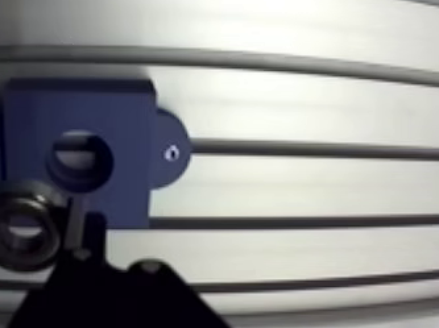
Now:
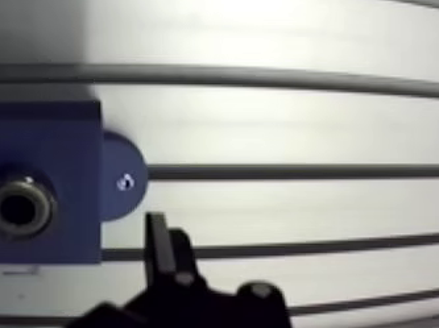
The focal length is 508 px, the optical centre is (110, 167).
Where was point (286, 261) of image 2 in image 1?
[312, 234]
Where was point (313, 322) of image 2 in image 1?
[337, 295]
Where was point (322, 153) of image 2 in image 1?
[345, 134]
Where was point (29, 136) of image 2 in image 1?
[95, 107]
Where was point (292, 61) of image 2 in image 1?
[320, 50]
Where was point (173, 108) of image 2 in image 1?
[217, 89]
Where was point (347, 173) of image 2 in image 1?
[367, 153]
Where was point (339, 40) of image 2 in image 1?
[361, 33]
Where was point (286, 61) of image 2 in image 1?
[315, 50]
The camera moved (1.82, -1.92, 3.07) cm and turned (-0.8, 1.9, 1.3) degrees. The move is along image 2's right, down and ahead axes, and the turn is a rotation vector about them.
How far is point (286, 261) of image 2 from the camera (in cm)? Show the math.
Same point in image 1: (312, 234)
Lens distortion: too large to triangulate
Depth by eye ≈ 27.9 cm
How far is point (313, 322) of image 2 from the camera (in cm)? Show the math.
Same point in image 1: (337, 295)
Lens distortion: too large to triangulate
Depth by eye ≈ 30.5 cm
